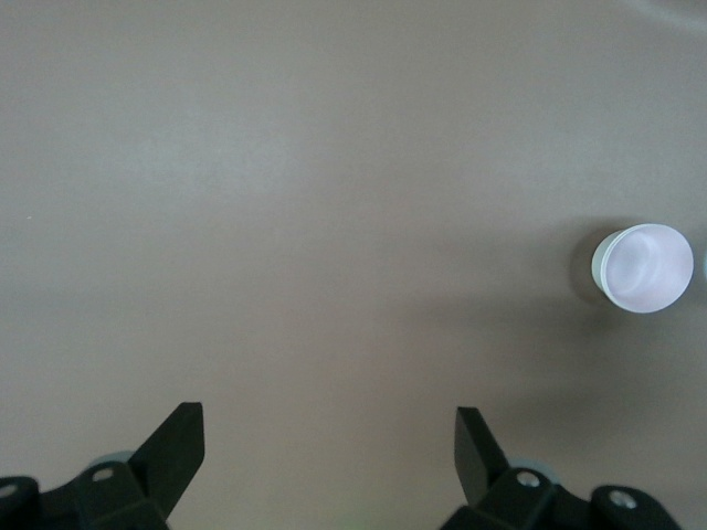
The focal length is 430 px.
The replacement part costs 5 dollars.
Q: Tell me the distance from the camera to point column 504, row 203.
A: 593 mm
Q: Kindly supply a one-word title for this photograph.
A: Container
Q: i need the depth for the point at column 645, row 268
A: 588 mm
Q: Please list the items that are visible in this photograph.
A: White round container, black gripper fingers, plain surface
Q: Length of the straight line joining the point at column 645, row 268 and point column 367, row 449?
A: 475 mm
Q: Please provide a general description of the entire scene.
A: A round white container, resembling a cup or small bowl, rests on a plain greyish surface towards the right side. Two black gripper fingers extend into view from the bottom edge. A thin sliver of another pale object is visible at the right edge.
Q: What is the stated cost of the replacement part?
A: 5 dollars
Q: Range to point column 176, row 294?
A: 611 mm
